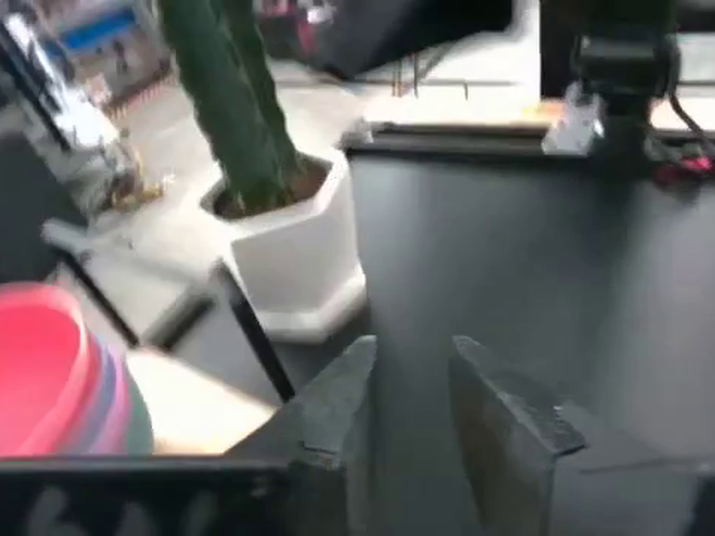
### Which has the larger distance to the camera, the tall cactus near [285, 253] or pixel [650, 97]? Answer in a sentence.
Between the tall cactus near [285, 253] and pixel [650, 97], the more distant from the lens is pixel [650, 97].

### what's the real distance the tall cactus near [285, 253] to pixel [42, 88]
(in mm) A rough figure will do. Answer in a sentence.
The real-world distance between the tall cactus near [285, 253] and pixel [42, 88] is approximately 3429 millimeters.

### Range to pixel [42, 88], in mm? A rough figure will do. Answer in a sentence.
The estimated depth of pixel [42, 88] from the camera is 3032 millimeters.

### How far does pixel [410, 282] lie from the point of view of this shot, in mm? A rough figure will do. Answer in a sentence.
Judging by eye, pixel [410, 282] is 498 millimeters from the camera.

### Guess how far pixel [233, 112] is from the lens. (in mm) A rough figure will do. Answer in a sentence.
Pixel [233, 112] has a depth from the camera of 344 millimeters.

